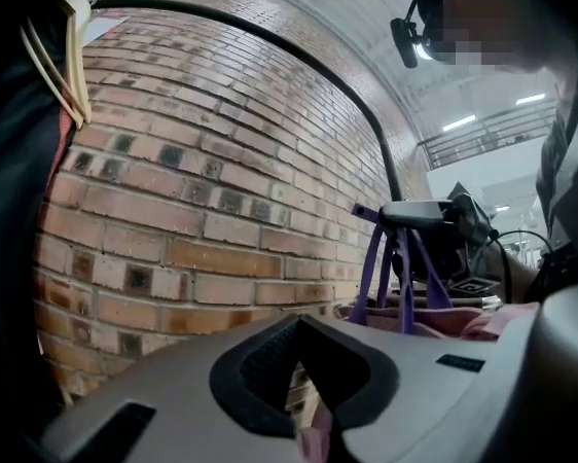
closer one? the spot at (377,215) / the spot at (290,277) Answer: spot at (377,215)
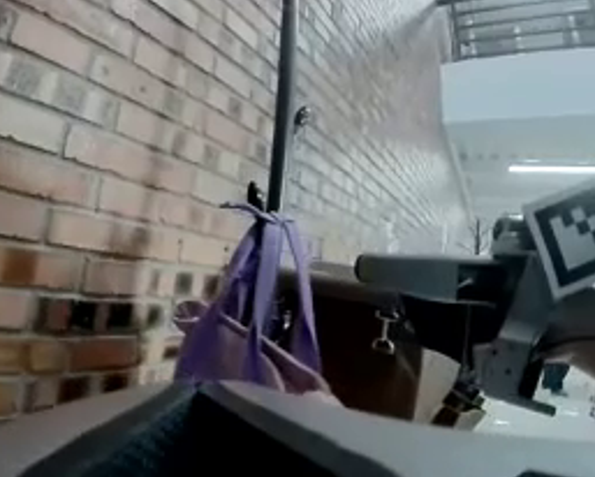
closer one? the spot at (498,116) / the backpack located at (251,302) Answer: backpack located at (251,302)
